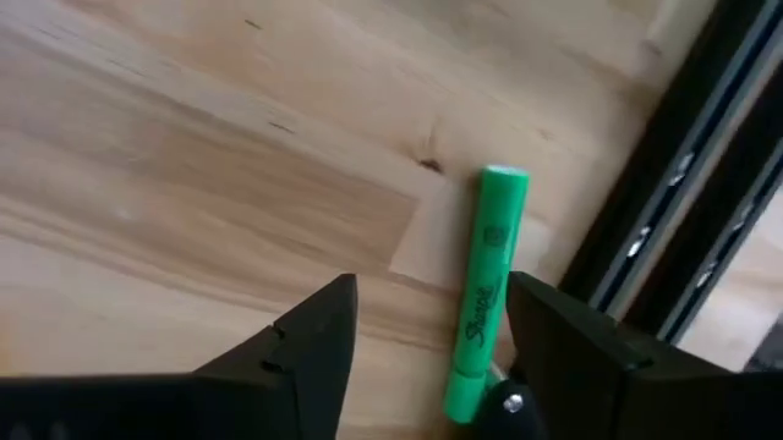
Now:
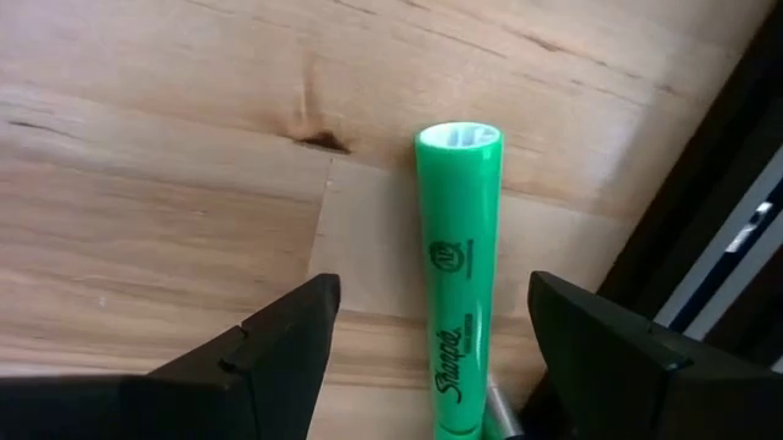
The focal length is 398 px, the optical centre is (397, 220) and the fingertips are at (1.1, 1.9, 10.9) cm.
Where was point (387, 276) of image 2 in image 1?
[444, 257]
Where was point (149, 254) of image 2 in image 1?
[311, 220]
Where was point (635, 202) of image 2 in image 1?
[581, 228]
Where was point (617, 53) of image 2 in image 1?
[575, 143]
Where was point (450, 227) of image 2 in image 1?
[499, 219]
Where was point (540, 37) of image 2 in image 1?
[544, 130]
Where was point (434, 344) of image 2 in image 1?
[471, 299]
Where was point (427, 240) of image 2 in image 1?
[482, 227]
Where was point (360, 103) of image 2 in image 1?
[456, 147]
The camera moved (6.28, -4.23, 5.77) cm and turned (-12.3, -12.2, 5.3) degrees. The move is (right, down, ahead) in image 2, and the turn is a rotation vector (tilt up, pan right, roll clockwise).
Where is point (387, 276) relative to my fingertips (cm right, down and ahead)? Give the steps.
Same point in image 1: (444, 257)
Lens distortion: small
Without the rotation = (444, 257) rotated by (12.3, 12.2, -5.3) degrees = (534, 162)
Parallax in x = 534 - 387 = 147 px
Pixels from centre = 534 - 397 = 137 px
Depth = (focal length * move right - pixels from centre * move ahead) / parallax = (398 * 6.28 - 137 * 5.77) / 147 = (2499.44 - 790.49) / 147 = 1708.95 / 147 = 11.6 cm
Right of the camera = (x - centre x) * depth / focal length = (387 - 397) * 11.6 / 398 = -0.3 cm
Down from the camera = (y - centre y) * depth / focal length = (276 - 220) * 11.6 / 398 = 1.6 cm
Offset = (right, down, depth) - fingertips = (-0.3, 1.6, 11.6) - (1.1, 1.9, 10.9) = (-1.4, -0.3, 0.7) cm
Between the fingers? maybe
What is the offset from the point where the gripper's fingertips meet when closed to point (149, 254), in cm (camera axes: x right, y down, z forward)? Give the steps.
Same point in image 1: (311, 220)
Lens distortion: small
Without the rotation = (311, 220) rotated by (12.3, 12.2, -5.3) degrees = (393, 138)
Parallax in x = 393 - 149 = 244 px
Pixels from centre = 393 - 397 = -4 px
Depth = (focal length * move right - pixels from centre * move ahead) / parallax = (398 * 6.28 - (-4) * 5.77) / 244 = (2499.44 - (-23.08)) / 244 = 2522.52 / 244 = 10.3 cm
Right of the camera = (x - centre x) * depth / focal length = (149 - 397) * 10.3 / 398 = -6.4 cm
Down from the camera = (y - centre y) * depth / focal length = (254 - 220) * 10.3 / 398 = 0.9 cm
Offset = (right, down, depth) - fingertips = (-6.4, 0.9, 10.3) - (1.1, 1.9, 10.9) = (-7.5, -1.0, -0.6) cm
Between the fingers? no
